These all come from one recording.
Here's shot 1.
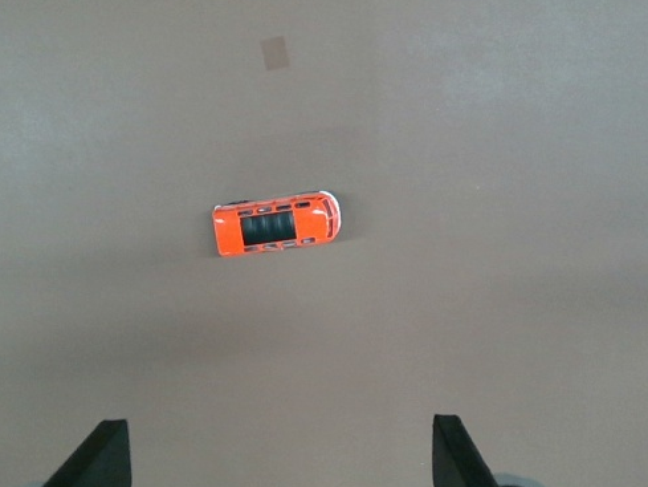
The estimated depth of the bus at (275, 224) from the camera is 48.1cm.
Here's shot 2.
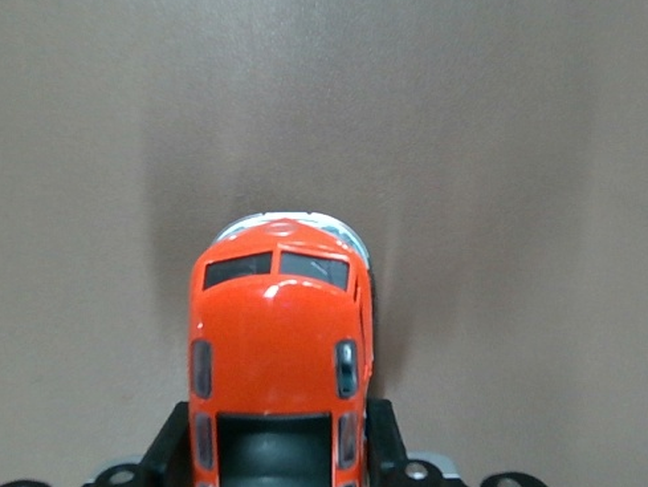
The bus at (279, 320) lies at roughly 12.5cm from the camera.
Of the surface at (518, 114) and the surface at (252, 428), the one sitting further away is the surface at (518, 114).
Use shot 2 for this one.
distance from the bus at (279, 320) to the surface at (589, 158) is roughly 11.0cm
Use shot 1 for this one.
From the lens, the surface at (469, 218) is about 53.1cm away.
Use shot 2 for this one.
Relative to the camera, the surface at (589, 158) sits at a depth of 16.0cm.
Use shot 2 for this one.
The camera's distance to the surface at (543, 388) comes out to 17.0cm.
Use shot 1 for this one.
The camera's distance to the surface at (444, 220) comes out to 53.1cm.
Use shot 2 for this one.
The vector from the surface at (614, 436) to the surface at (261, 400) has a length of 12.3cm.
